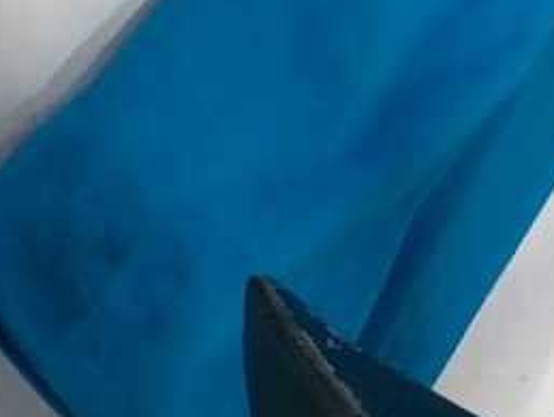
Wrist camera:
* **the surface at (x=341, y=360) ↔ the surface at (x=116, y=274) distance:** 74 mm
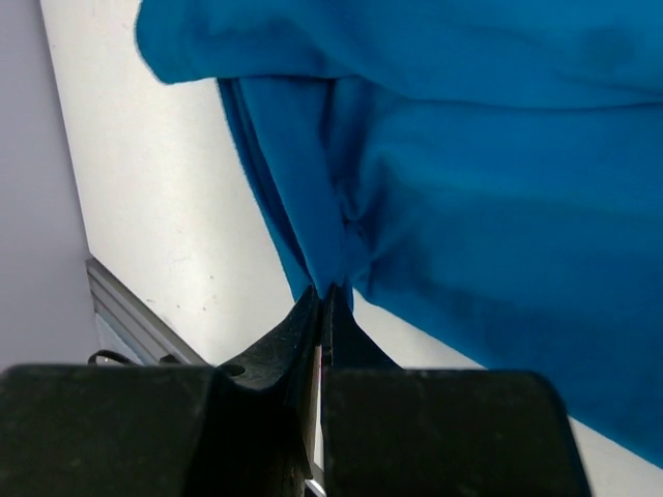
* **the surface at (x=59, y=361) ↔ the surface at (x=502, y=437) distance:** 619 mm
